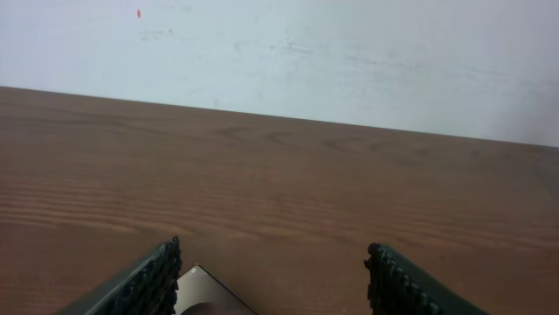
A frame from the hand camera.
the phone lateral offset from jaws (inches) = left: 2.6
